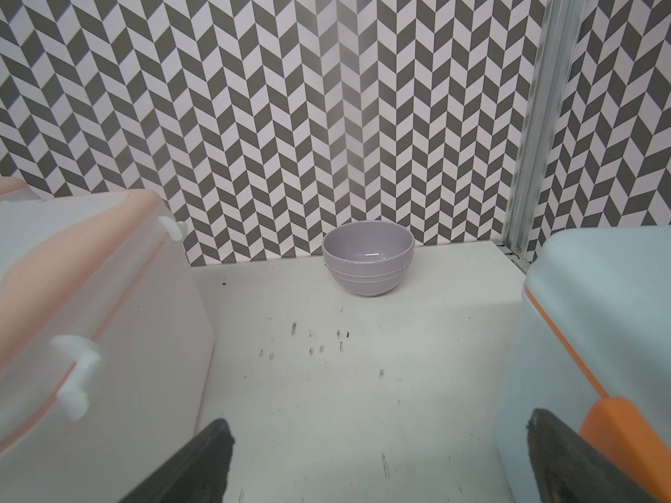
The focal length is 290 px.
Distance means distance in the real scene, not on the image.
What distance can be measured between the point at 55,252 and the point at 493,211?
1.764 feet

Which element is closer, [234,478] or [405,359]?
[234,478]

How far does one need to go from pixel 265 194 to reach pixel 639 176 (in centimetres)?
47.3

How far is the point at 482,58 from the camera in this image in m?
0.402

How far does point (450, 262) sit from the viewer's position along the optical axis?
43.5 cm

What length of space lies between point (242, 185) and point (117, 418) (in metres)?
0.361

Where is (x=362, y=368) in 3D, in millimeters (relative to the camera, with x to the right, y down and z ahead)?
(28, 109, 285)

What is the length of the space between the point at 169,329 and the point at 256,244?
0.292 m

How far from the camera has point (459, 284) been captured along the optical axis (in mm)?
385

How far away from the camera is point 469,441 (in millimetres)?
213

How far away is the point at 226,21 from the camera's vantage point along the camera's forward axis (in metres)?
0.383

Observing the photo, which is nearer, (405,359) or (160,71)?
(405,359)

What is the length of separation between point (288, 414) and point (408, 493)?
4.31 inches

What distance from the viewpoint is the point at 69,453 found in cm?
12.3

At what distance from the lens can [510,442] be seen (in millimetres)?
179

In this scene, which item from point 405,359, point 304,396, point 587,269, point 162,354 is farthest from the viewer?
point 405,359

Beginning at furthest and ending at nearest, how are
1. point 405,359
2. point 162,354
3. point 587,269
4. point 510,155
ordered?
point 510,155 > point 405,359 > point 162,354 > point 587,269

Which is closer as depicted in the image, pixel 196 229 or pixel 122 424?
pixel 122 424

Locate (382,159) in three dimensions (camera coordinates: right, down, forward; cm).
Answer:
(7.7, -13.3, 45.7)

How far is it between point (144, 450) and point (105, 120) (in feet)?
1.379

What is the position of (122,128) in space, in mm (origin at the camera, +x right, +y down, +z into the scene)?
(-289, -156, 429)

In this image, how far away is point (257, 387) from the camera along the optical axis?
274mm

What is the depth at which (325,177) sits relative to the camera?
1.527 ft
